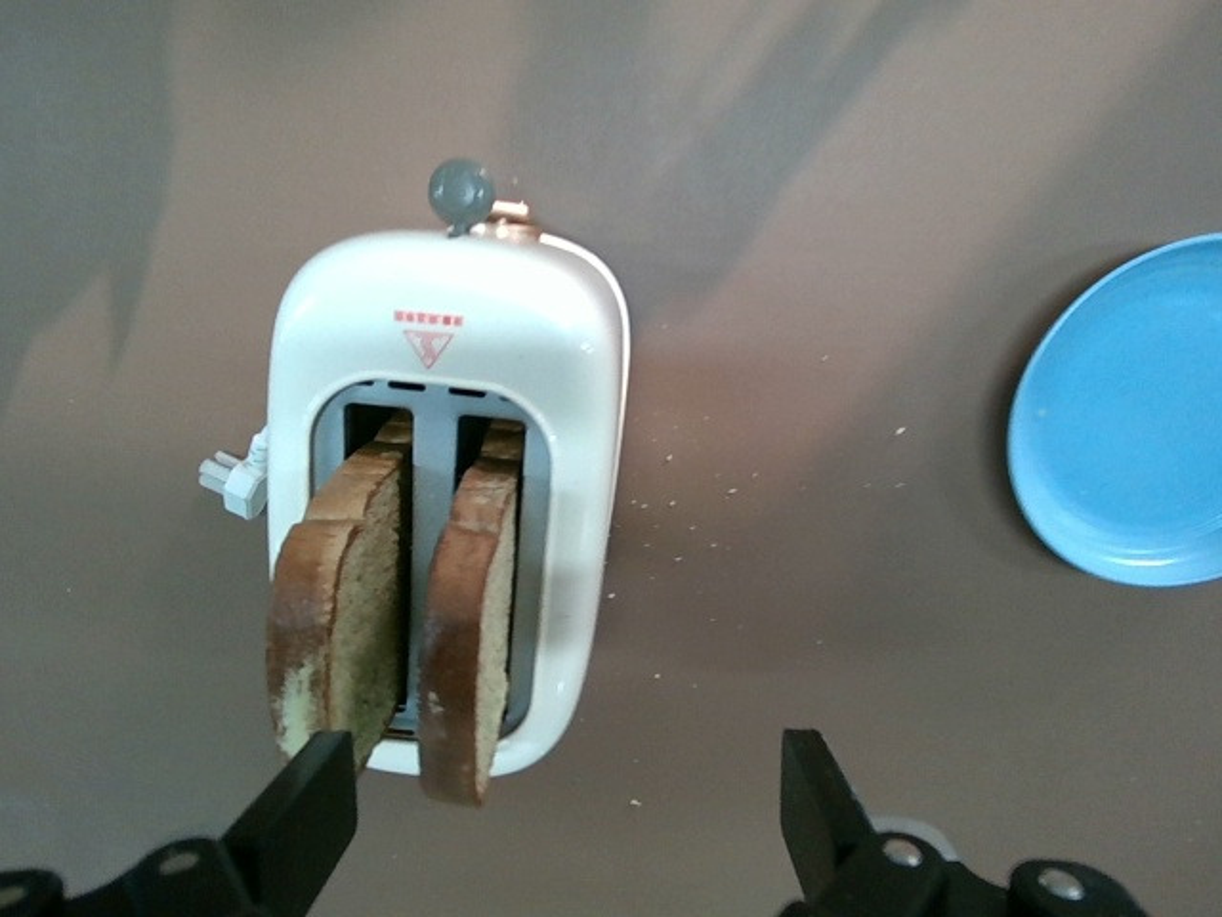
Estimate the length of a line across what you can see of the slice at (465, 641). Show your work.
True size ~ 11.7 cm
Edge pixels: (455, 802), (477, 458)
Apparent size = sqrt((477 - 455)**2 + (802 - 458)**2) = 345 px
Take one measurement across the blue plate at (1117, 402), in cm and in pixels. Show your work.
True size ~ 17.9 cm
Edge pixels: (1115, 270), (1115, 579)
Apparent size = 579 - 270 = 309 px
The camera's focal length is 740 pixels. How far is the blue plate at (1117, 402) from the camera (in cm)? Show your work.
Distance = focal length * true size / apparent size = 740 * 17.9 / 309 = 42.9 cm
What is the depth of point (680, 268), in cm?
40.7
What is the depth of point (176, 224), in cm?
40.2
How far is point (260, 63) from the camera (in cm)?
37.9
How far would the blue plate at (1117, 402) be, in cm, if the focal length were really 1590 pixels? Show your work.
Distance = focal length * true size / apparent size = 1590 * 17.9 / 309 = 92.1 cm
